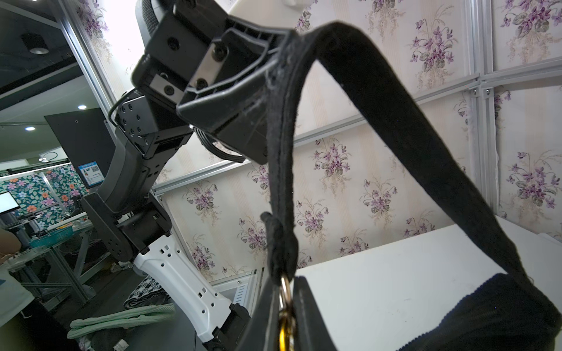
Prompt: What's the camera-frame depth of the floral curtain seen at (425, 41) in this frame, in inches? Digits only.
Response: 21.2

